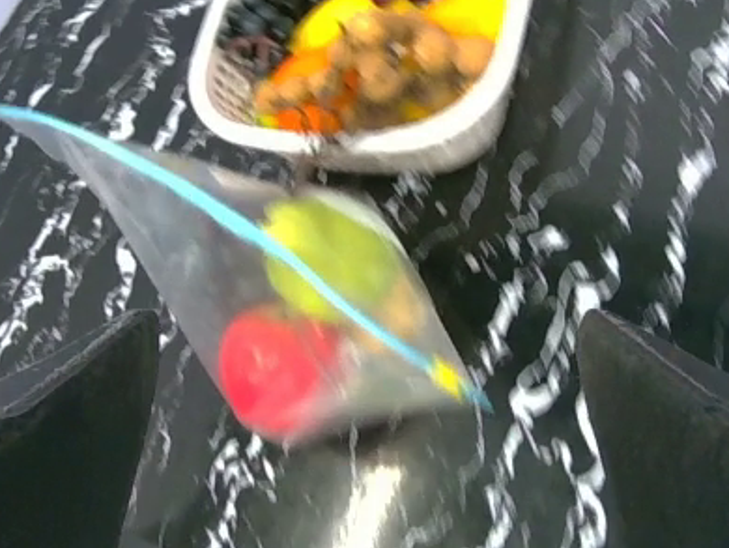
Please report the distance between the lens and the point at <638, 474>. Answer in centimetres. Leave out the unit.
12.1

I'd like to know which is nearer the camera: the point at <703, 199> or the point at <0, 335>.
point at <703, 199>

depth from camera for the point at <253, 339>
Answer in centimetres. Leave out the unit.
43.2

